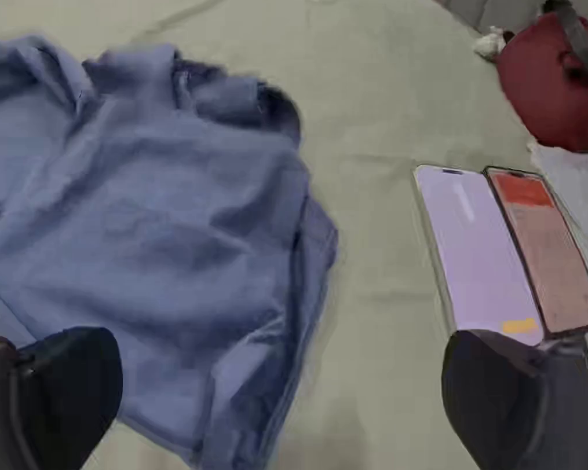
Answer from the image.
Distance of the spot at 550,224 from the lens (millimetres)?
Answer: 232mm
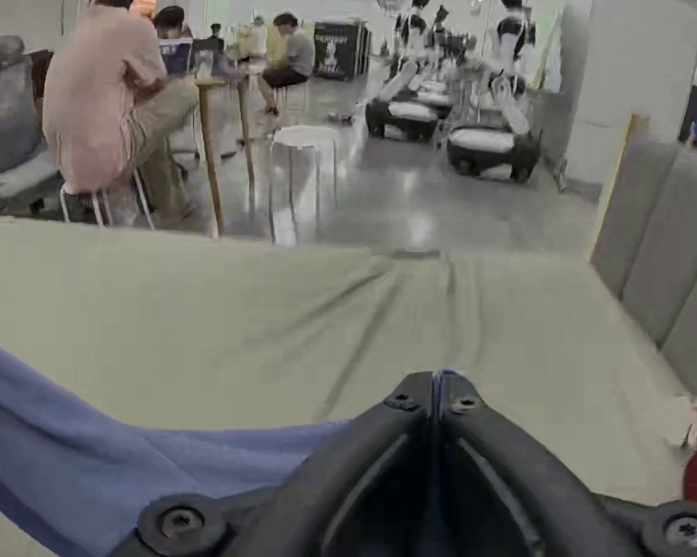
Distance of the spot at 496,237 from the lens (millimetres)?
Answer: 1841mm
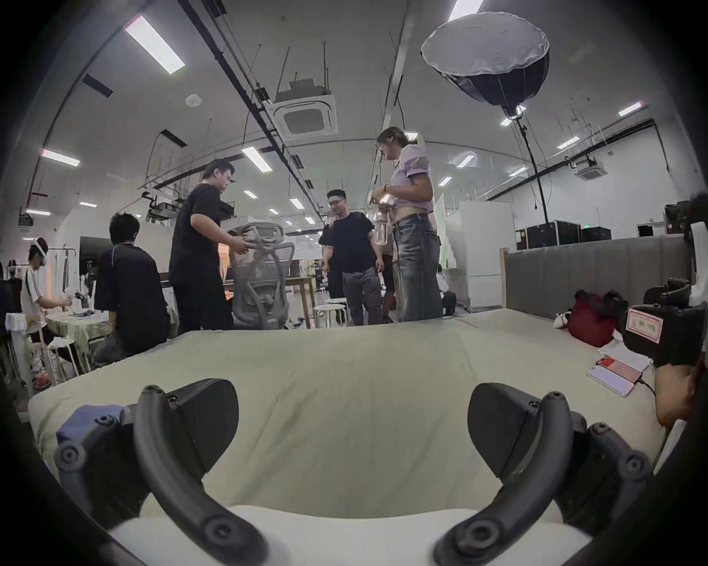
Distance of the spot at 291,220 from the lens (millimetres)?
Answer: 7650mm
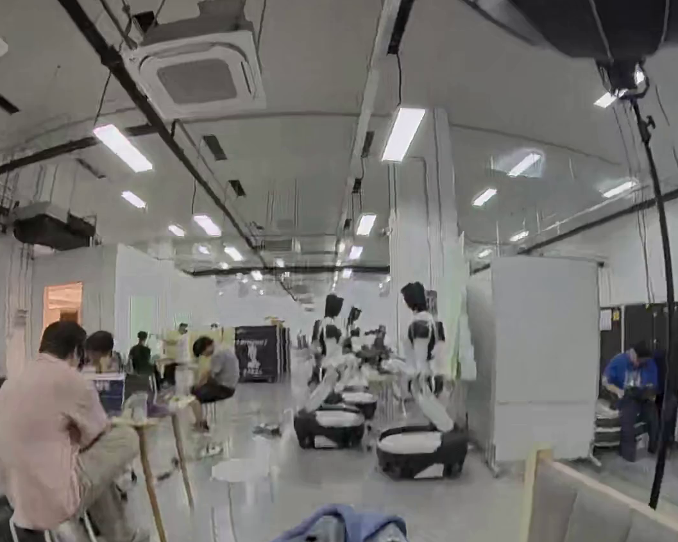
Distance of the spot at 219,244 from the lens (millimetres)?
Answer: 7509mm
